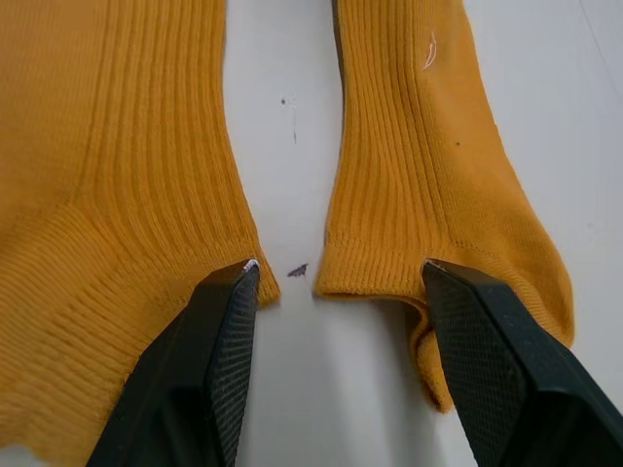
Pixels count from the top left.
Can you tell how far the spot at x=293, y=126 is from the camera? 4.8 inches
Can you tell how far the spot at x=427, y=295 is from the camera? 4.1 inches
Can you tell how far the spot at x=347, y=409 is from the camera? 3.9 inches
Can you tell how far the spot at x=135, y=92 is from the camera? 4.0 inches
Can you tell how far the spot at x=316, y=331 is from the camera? 4.0 inches
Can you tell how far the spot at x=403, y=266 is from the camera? 4.5 inches
